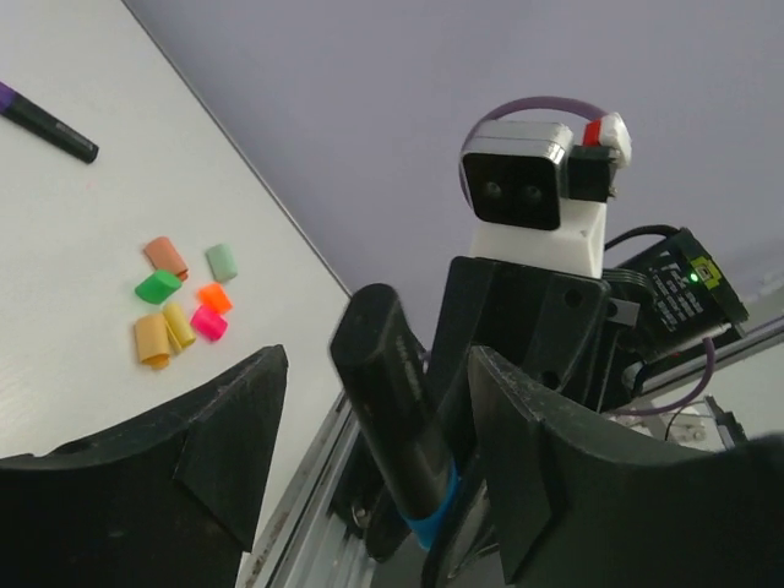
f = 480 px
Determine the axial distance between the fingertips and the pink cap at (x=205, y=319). Estimated 19.2cm.
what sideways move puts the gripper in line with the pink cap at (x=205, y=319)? 17.4cm left, roughly.
